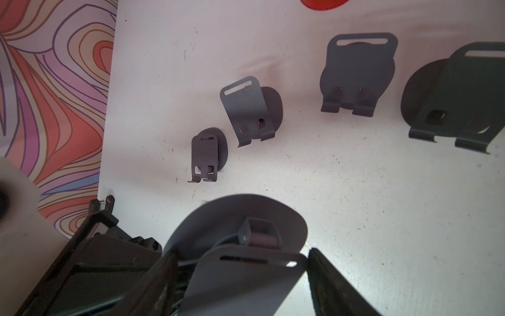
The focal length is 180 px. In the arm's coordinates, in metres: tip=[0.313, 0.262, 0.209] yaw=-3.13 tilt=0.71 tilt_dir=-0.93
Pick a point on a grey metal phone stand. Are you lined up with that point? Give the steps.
Grey metal phone stand: at (356, 76)
Where the gripper would land, going straight down: (303, 205)
Gap right in the picture ~ 0.071 m
Gap up in the picture ~ 0.145 m
Picture right, in the arm's axes = (cos(yaw), sin(yaw)) = (cos(-3.13), sin(-3.13)) = (-1.000, -0.012)
Picture up, in the arm's axes = (-sin(yaw), cos(yaw)) = (0.012, -1.000)
Move = gap right * picture right + gap up * picture up = 0.071 * (-1.000, -0.012) + 0.145 * (0.012, -1.000) = (-0.069, -0.146) m
New position = tip + move = (0.313, 0.262) + (-0.069, -0.146) = (0.244, 0.116) m
Length of the move = sqrt((-0.069)**2 + (-0.146)**2) = 0.161 m
Lined up (within 0.02 m)? 0.161 >= 0.02, so no
